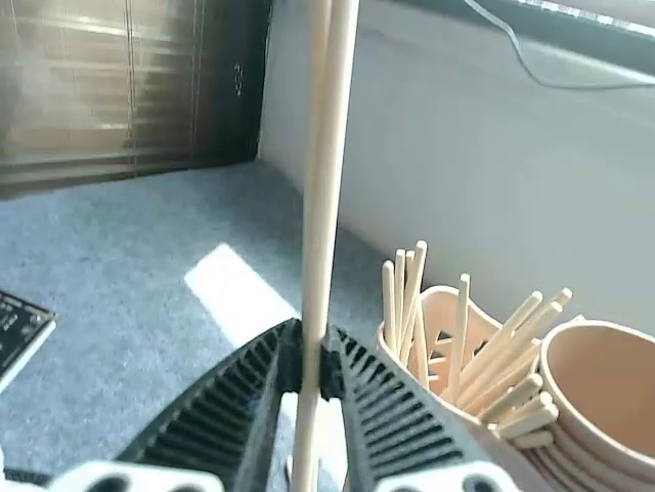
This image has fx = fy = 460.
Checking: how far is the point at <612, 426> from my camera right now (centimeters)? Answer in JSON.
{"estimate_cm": 21.8}
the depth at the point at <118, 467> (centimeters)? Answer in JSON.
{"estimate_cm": 7.1}
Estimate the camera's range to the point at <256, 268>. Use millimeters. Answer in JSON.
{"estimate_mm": 542}
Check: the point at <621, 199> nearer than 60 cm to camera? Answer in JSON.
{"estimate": true}
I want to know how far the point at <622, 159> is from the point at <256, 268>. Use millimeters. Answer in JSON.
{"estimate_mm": 382}
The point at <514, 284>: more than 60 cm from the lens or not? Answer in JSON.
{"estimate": false}
